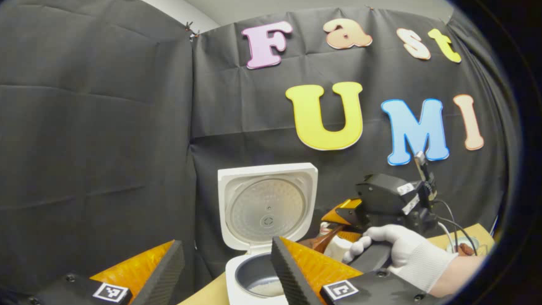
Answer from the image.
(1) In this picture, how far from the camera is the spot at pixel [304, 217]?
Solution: 539 millimeters
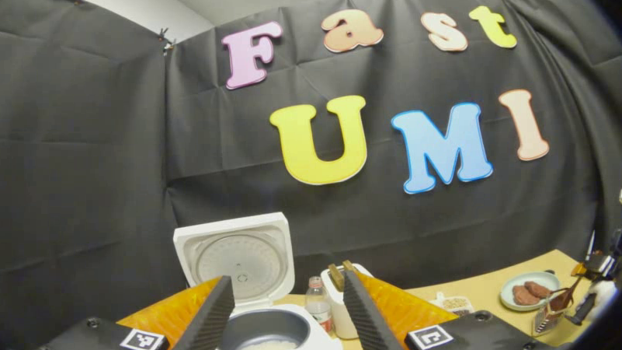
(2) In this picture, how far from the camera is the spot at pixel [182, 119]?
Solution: 1043 millimeters
